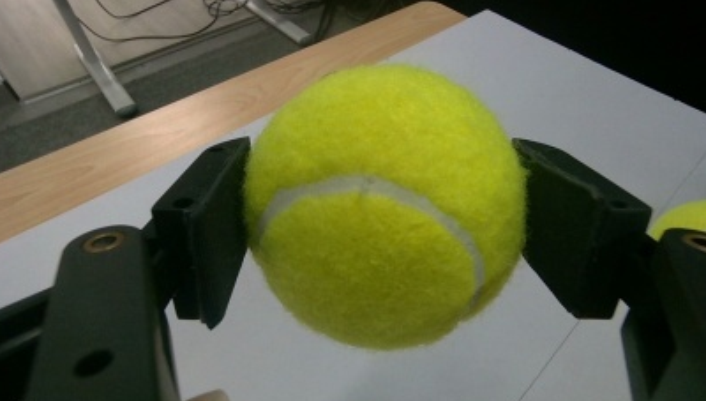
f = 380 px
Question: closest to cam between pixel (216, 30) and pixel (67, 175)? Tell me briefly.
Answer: Pixel (67, 175) is closest.

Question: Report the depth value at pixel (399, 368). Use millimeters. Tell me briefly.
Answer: I'd say 225 millimeters.

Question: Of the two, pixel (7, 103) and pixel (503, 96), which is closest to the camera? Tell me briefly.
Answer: Pretty sure it's pixel (503, 96).

